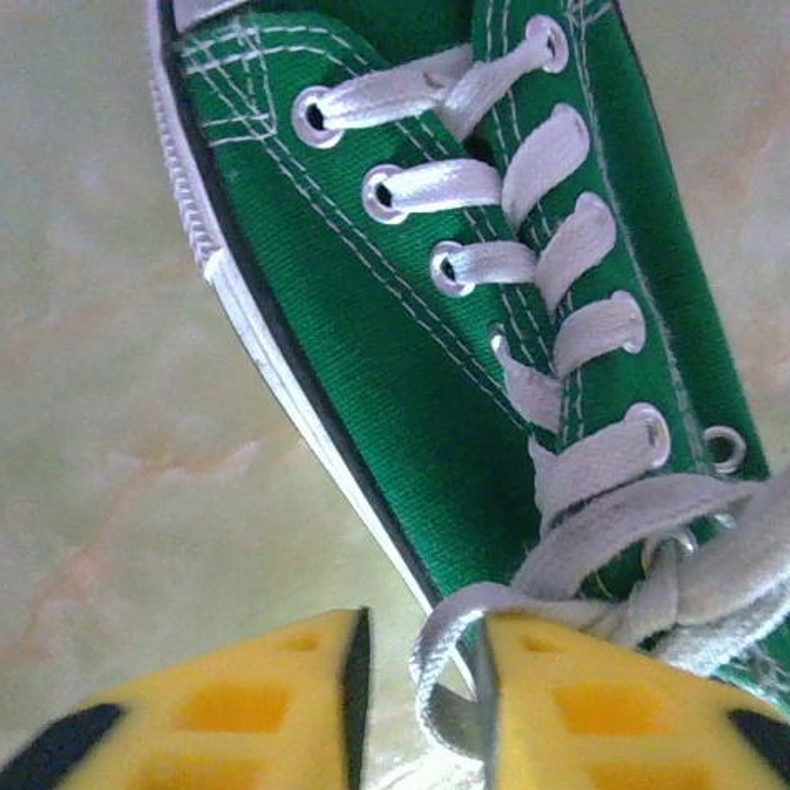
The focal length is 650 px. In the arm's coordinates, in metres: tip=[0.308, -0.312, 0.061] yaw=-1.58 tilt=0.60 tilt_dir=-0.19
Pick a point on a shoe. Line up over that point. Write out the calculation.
Shoe: pixel (434, 382)
Going straight down, the gripper lands at: (422, 601)
Gap right in the picture ~ 0.004 m
Gap up in the picture ~ 0.034 m
Picture right, in the arm's axes = (cos(yaw), sin(yaw)) = (cos(-1.58), sin(-1.58)) = (-0.009, -1.000)
Picture up, in the arm's axes = (-sin(yaw), cos(yaw)) = (1.000, -0.009)
Move = gap right * picture right + gap up * picture up = 0.004 * (-0.009, -1.000) + 0.034 * (1.000, -0.009) = (0.034, -0.004) m
New position = tip + move = (0.308, -0.312) + (0.034, -0.004) = (0.342, -0.316) m
Length of the move = sqrt(0.034**2 + (-0.004)**2) = 0.034 m
Already lined up (within 0.02 m)? 0.034 >= 0.02, so no
